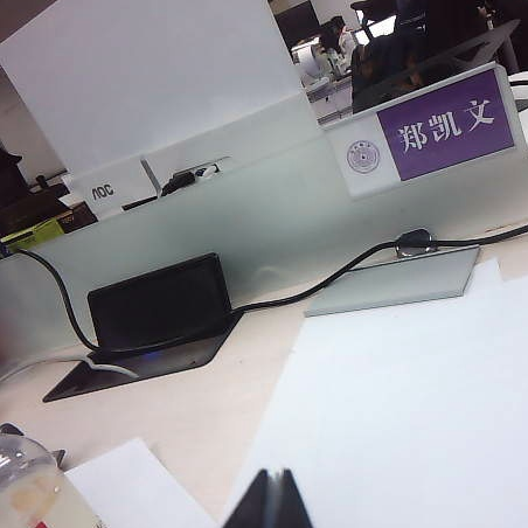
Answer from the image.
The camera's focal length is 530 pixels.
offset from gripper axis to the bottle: left: 0.14 meters, then down: 0.14 meters
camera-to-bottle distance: 0.25 meters
